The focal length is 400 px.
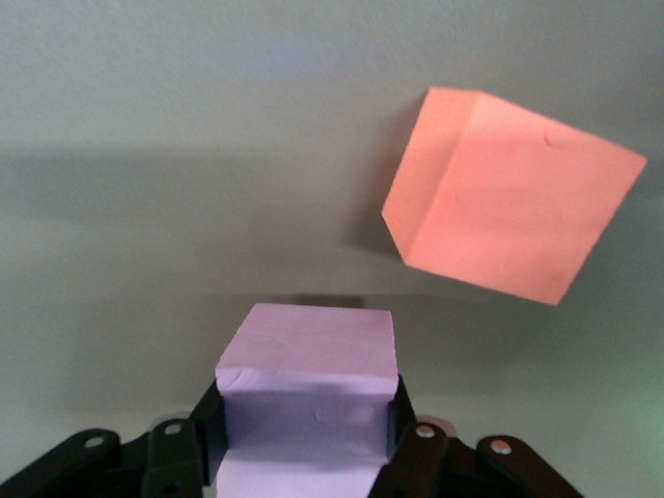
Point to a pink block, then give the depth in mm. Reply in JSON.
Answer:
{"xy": [308, 385], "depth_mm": 128}

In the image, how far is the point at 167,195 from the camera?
18.4 cm

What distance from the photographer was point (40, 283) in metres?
0.198

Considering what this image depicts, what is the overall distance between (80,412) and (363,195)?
205mm

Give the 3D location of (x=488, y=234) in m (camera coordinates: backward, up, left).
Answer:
(-0.135, 0.006, -0.052)

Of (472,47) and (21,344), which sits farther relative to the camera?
(21,344)

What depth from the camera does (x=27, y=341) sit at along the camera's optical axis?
0.692 ft

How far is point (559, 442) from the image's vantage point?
0.847 ft

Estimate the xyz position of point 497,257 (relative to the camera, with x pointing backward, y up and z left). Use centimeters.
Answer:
(-13.9, -0.1, -5.6)

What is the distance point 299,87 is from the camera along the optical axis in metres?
0.168

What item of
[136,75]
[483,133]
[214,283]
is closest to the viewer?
[483,133]

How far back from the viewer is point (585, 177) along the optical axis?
12.9 centimetres

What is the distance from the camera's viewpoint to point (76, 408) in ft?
0.753

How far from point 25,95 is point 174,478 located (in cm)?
16.6

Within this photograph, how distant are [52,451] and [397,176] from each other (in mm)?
154

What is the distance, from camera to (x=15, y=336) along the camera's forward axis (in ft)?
0.687

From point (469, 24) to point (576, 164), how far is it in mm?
77

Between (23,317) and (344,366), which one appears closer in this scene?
(344,366)
